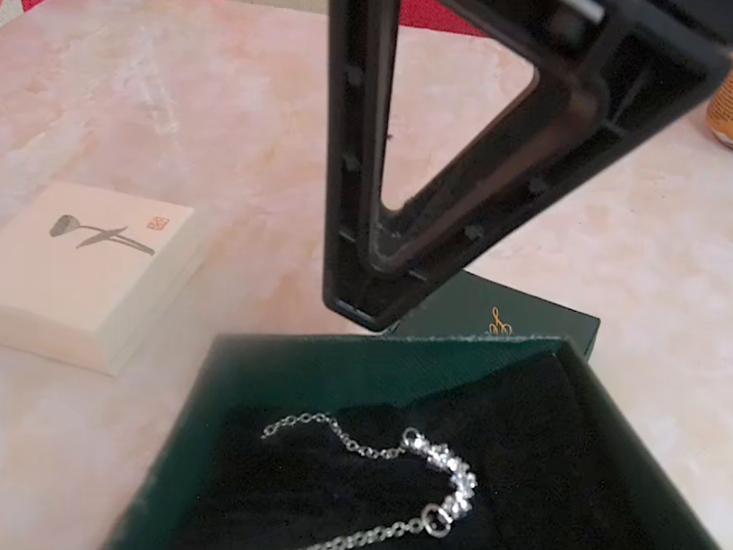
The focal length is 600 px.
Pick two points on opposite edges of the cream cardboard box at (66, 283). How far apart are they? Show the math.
Actual size ≈ 9.1 cm
Endpoints: (47, 356), (93, 188)
Apparent size = √((93 − 47)² + (356 − 188)²) = 174 px
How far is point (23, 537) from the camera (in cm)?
24.3
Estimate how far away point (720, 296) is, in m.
0.32
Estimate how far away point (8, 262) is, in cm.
29.5
